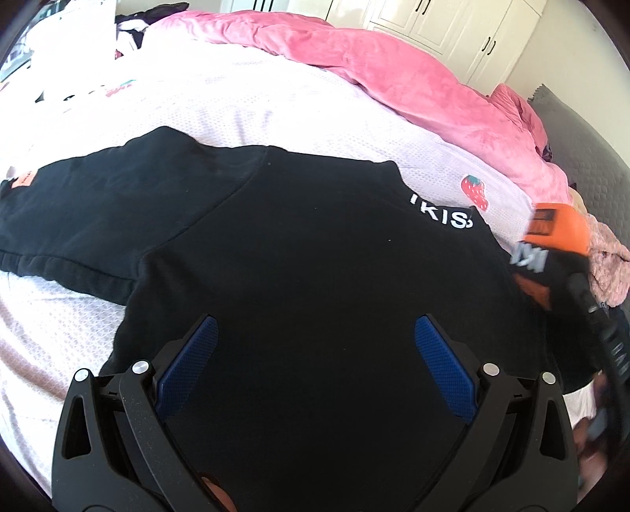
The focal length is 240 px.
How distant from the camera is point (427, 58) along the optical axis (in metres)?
0.351

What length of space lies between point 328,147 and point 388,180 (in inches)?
3.01

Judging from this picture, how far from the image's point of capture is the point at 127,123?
0.618ft

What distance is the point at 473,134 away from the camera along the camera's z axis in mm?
345

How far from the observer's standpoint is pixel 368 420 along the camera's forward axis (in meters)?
0.111

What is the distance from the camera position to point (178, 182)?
5.94 inches

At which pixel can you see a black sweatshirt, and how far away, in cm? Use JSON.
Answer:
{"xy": [315, 256], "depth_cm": 15.8}

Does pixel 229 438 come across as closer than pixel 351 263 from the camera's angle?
Yes

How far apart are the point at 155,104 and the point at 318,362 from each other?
1.093 feet

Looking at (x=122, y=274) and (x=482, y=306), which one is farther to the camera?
(x=482, y=306)

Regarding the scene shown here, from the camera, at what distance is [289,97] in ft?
0.958

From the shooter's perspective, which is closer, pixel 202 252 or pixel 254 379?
pixel 254 379

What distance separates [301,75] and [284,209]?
1.082ft

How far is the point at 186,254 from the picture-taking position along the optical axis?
0.126 meters

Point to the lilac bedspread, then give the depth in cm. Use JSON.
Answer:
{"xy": [244, 106], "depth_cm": 25.1}

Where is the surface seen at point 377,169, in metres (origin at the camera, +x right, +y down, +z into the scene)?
(0.063, -0.082, 0.229)

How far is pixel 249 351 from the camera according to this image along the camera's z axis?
11.2 cm

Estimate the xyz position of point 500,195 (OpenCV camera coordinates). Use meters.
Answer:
(0.335, -0.100, 0.336)

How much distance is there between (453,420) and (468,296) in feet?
0.365
